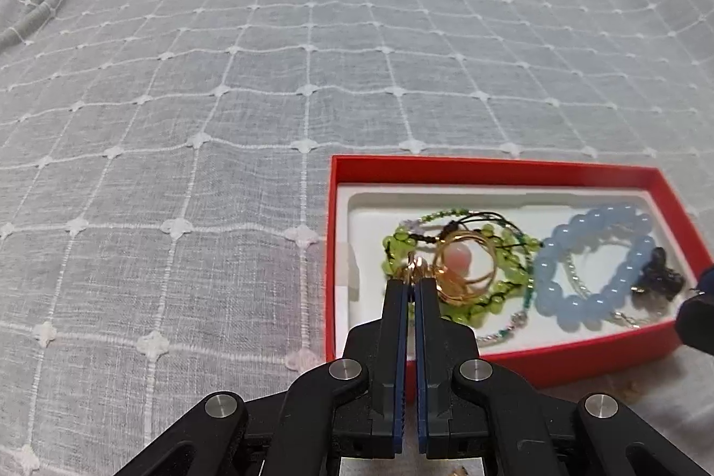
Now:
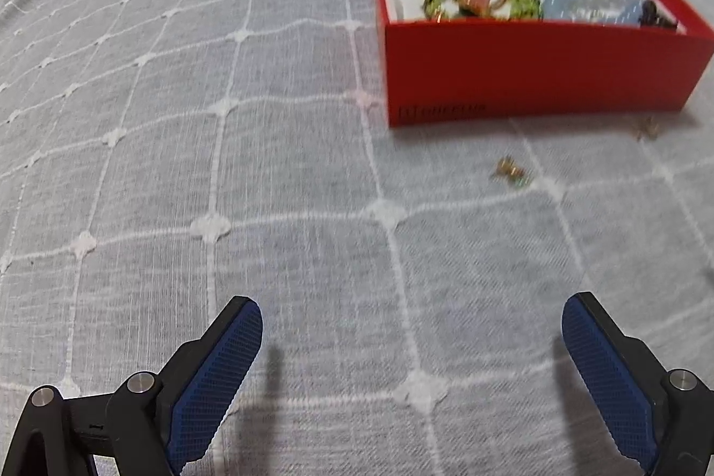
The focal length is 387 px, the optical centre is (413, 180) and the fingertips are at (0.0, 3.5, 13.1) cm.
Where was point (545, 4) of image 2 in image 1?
[537, 262]
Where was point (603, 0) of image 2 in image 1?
[605, 234]
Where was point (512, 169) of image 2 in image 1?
out of view
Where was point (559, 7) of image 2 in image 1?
[554, 258]
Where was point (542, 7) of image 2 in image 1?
[534, 269]
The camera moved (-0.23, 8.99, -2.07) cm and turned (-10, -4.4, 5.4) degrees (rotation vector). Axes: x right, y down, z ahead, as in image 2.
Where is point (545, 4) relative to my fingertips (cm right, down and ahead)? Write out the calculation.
Same point in image 1: (537, 262)
Lens distortion: too large to triangulate
Estimated depth ≈ 16.9 cm
Right of the camera ≈ 6.5 cm
Down from the camera ≈ -8.7 cm
Offset = (right, down, depth) - fingertips = (6.5, -8.7, 16.9) - (0.0, 3.5, 13.1) = (6.5, -12.2, 3.8) cm
If I closed now, would that point be between the fingertips? no
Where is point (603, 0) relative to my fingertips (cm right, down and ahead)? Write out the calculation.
Same point in image 1: (605, 234)
Lens distortion: too large to triangulate
Estimated depth ≈ 17.6 cm
Right of the camera ≈ 10.3 cm
Down from the camera ≈ -9.8 cm
Offset = (right, down, depth) - fingertips = (10.3, -9.8, 17.6) - (0.0, 3.5, 13.1) = (10.3, -13.3, 4.5) cm
If I closed now, would that point be between the fingertips? no
